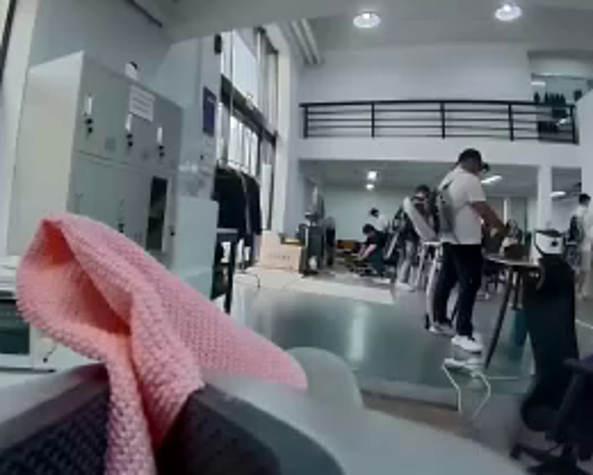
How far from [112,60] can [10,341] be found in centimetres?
189.5

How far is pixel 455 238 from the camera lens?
3.11 meters

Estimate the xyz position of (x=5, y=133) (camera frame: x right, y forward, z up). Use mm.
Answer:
(-1369, 1200, 501)

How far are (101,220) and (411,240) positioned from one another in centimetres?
495.4

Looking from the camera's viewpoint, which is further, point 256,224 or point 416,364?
point 256,224

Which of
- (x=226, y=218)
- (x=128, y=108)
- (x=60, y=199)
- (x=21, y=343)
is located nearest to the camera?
(x=21, y=343)

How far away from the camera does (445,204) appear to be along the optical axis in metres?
3.14

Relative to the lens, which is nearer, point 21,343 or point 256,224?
point 21,343

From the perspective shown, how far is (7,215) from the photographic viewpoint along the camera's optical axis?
46.76 inches

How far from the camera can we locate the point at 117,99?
4.376ft

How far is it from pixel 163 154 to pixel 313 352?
1298 millimetres

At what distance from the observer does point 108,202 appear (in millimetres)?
1363

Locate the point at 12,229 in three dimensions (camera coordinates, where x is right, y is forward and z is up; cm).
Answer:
(-123.8, 117.6, 0.5)

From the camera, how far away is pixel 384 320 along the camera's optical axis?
357.3 cm

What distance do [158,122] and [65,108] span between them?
2.045ft

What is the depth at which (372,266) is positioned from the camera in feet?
21.88

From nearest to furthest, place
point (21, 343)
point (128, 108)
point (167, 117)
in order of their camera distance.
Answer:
point (21, 343) → point (128, 108) → point (167, 117)

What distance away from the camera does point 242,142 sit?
499.9 centimetres

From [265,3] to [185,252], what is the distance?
70.47 inches

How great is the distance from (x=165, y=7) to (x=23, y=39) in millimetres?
1280

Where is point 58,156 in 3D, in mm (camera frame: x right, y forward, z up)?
(-927, 1113, 320)

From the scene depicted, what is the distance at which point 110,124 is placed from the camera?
51.76 inches
